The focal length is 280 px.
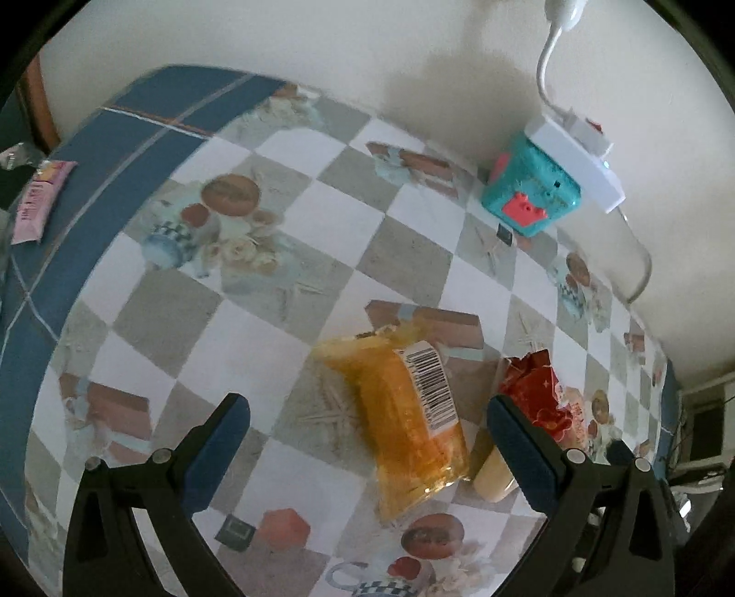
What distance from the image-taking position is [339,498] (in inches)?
5.67

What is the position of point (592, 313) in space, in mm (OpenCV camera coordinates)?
(280, -2, 266)

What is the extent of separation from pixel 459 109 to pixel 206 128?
26.1cm

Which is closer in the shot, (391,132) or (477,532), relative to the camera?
(477,532)

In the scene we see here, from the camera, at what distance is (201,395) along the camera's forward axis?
141 millimetres

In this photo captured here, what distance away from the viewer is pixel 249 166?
198mm

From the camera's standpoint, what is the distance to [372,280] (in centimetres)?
19.5

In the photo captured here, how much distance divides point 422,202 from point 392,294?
0.100 meters

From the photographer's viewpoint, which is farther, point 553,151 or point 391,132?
point 391,132

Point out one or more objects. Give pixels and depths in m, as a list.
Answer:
- yellow packet (404, 423): 0.128 m

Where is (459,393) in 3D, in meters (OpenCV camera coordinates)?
(0.066, 0.055, 0.186)

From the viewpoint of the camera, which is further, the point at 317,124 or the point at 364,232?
the point at 317,124

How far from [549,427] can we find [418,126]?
0.317 m

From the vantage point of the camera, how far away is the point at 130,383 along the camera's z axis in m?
0.127

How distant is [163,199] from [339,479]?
0.240 m

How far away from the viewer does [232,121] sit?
0.688 feet

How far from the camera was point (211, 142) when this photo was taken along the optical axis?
195 mm

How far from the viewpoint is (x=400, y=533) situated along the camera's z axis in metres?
0.144
